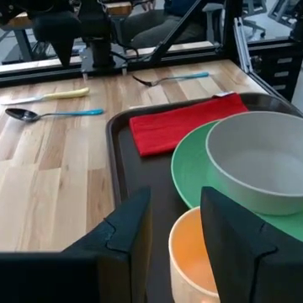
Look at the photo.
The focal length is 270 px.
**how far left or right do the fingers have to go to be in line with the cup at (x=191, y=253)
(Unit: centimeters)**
2.7 cm right, more or less.

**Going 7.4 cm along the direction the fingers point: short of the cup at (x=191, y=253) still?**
Yes

